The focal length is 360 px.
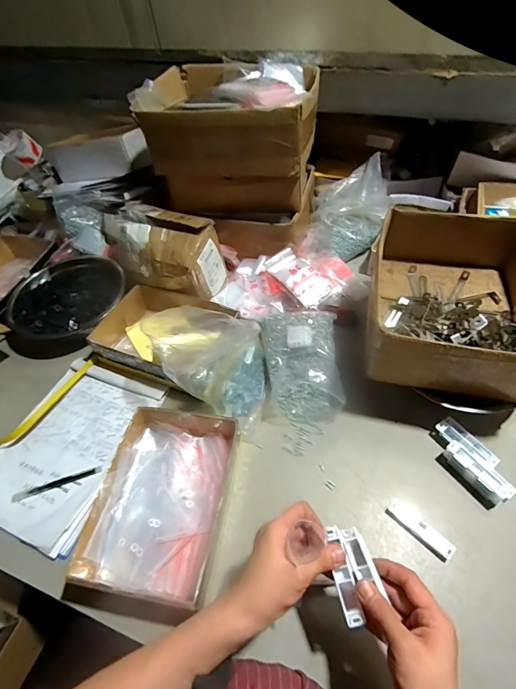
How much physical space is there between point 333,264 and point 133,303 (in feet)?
1.48

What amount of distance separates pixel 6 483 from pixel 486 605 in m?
0.72

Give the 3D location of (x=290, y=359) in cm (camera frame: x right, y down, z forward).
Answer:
(5.8, 2.8, 64.6)

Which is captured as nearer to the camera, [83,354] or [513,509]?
[513,509]

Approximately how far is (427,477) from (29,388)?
0.76 meters

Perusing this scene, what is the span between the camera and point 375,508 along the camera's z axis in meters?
0.53

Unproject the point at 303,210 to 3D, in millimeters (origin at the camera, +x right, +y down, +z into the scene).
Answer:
(108, -315, 852)

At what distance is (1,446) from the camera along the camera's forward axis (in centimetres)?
62.1

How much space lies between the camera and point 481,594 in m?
0.47

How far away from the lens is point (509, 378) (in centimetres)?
50.1

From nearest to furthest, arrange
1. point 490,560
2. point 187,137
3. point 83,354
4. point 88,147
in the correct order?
point 490,560 → point 187,137 → point 83,354 → point 88,147

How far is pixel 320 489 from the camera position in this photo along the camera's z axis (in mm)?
554

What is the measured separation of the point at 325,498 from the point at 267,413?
169 mm

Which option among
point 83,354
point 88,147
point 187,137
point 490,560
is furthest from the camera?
point 88,147

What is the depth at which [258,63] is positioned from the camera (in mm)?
745

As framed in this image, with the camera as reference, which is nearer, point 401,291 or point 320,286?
point 401,291

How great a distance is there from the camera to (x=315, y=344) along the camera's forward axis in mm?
649

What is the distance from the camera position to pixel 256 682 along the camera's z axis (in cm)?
34.5

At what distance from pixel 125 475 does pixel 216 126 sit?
60.5cm

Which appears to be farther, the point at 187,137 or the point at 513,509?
the point at 187,137

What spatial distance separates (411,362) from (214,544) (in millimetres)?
380

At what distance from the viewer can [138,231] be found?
70.3 centimetres

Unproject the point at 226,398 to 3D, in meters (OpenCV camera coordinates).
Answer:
(-0.058, 0.099, 0.655)
